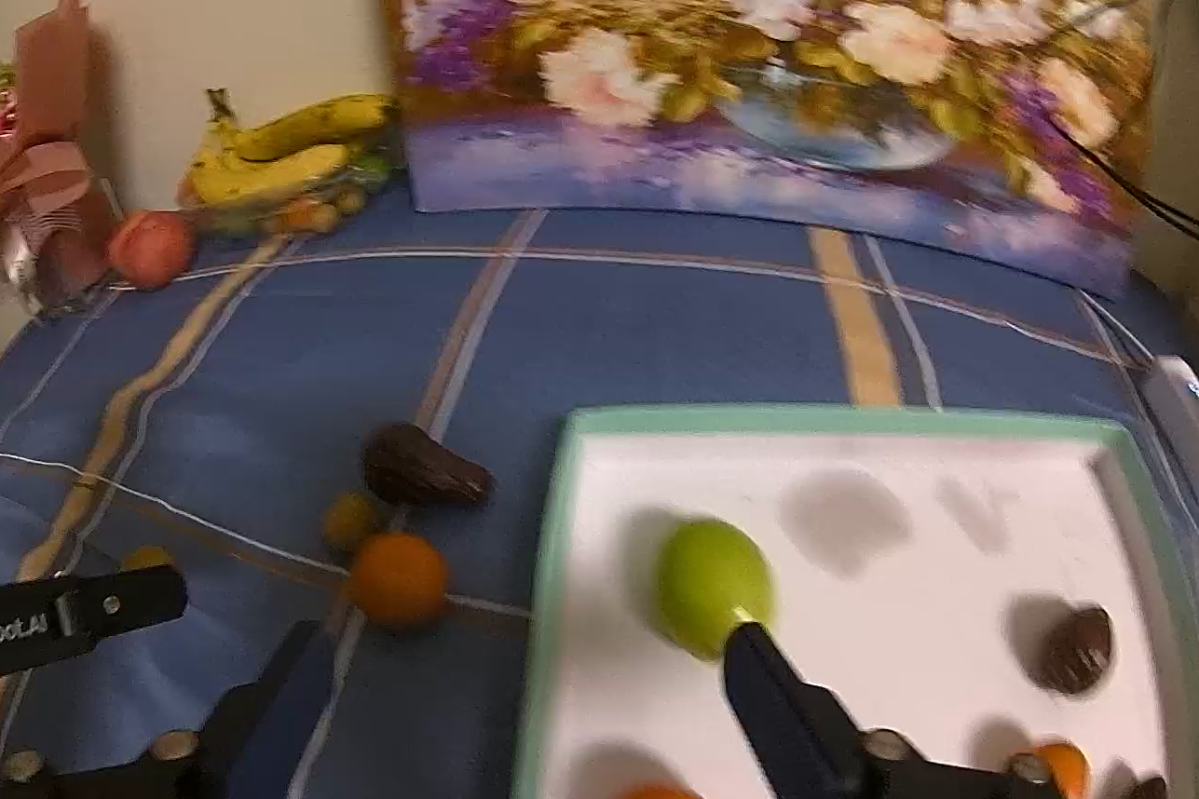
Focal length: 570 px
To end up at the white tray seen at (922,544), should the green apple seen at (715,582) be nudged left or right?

Right

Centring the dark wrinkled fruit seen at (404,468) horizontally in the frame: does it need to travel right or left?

Right

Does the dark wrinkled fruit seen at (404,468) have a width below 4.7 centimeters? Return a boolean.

True

